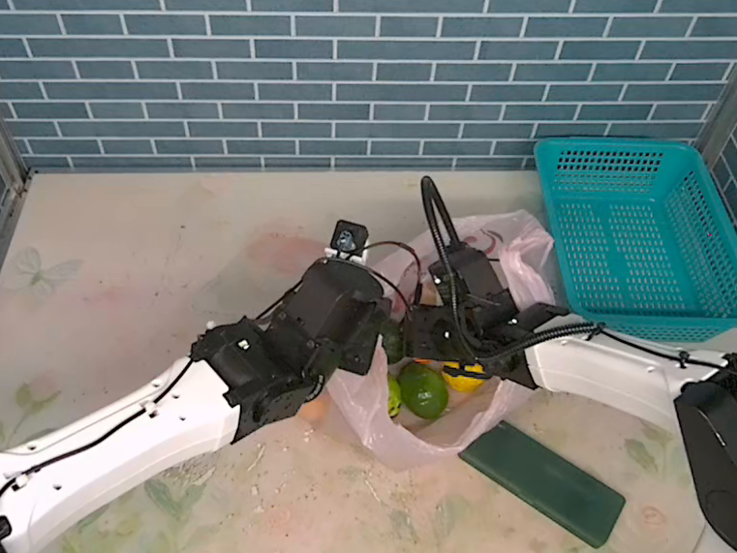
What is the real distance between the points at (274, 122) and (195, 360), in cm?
70.8
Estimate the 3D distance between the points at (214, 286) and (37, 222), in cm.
33.6
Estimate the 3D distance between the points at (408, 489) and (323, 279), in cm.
42.6
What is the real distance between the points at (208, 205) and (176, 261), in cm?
13.0
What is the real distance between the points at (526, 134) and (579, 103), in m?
0.10
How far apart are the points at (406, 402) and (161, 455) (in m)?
0.48
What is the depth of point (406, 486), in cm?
89.1
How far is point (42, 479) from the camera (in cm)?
44.8
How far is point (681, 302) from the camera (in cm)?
107.9
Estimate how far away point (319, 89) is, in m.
1.15
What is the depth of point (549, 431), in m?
0.94
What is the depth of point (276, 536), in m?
0.85
